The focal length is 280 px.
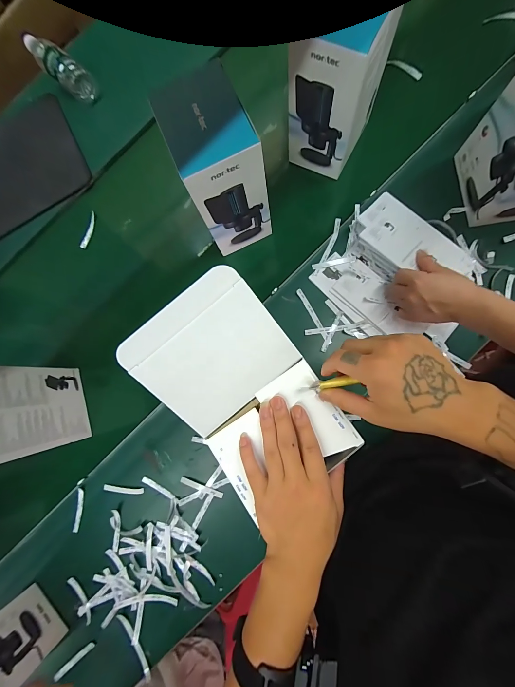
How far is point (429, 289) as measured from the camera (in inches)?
16.59

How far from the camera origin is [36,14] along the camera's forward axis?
756 millimetres

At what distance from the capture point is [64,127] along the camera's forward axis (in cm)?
68.3

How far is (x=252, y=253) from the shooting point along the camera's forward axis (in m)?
0.707

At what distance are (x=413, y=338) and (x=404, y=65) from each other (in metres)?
0.665

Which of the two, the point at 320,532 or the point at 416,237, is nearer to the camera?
the point at 320,532

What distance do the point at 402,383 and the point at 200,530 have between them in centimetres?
49.5

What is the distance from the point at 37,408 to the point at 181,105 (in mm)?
524

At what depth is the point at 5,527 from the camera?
64.5cm

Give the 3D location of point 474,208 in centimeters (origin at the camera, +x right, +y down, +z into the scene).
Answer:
(39.5, -24.6, 50.2)

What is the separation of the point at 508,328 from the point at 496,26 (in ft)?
2.237

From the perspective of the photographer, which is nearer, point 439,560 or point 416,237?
point 439,560

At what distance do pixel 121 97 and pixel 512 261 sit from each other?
108.5 centimetres

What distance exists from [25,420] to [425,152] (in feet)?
2.838

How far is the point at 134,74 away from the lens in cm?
81.5

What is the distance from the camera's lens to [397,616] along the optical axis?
199mm

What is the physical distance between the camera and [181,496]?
53.8 centimetres

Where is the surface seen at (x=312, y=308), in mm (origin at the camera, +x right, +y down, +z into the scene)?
(108, -70, 545)

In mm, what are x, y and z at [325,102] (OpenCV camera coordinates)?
(106, -378, 432)

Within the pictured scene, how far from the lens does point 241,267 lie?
0.711 meters

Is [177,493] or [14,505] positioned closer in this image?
[177,493]

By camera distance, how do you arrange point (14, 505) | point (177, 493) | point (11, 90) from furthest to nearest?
point (11, 90) → point (14, 505) → point (177, 493)

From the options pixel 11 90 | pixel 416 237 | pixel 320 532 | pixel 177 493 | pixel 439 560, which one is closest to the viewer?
pixel 439 560
